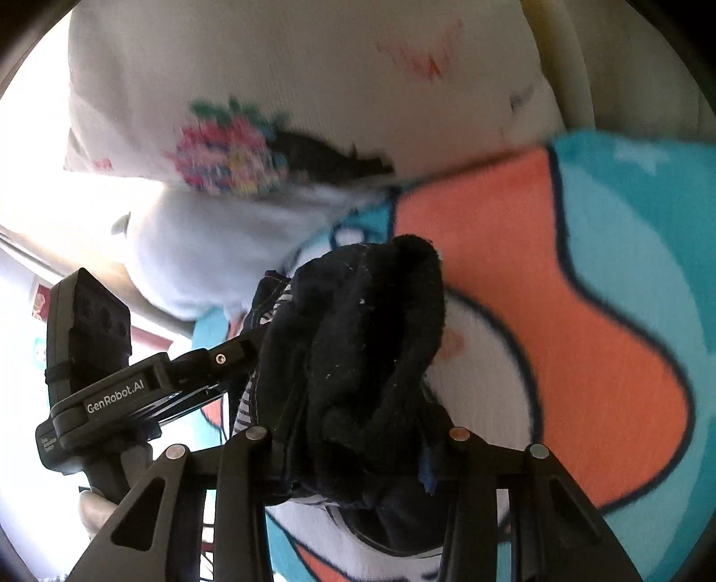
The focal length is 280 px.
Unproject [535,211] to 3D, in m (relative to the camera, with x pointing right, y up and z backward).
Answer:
(0.114, 0.061, -0.138)

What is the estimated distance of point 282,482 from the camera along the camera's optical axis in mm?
64

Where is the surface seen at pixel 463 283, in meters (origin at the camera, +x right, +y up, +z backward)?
(0.068, 0.015, -0.162)

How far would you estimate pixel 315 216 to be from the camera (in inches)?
9.94

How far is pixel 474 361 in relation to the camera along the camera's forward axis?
0.14 meters

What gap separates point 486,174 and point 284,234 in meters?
0.19

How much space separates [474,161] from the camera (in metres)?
0.16

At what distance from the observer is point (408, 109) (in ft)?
0.36

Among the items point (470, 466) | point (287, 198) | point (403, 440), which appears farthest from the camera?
point (287, 198)

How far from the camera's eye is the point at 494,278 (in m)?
0.15

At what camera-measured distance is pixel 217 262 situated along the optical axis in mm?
266

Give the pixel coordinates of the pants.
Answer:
[358, 340]

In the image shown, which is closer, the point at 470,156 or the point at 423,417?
the point at 423,417

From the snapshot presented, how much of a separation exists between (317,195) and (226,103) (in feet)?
0.48

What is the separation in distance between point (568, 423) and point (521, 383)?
0.121 ft

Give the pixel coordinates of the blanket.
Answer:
[603,335]

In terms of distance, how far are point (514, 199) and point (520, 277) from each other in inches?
2.17

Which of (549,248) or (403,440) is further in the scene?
(549,248)

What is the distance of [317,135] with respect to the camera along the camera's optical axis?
12.5cm
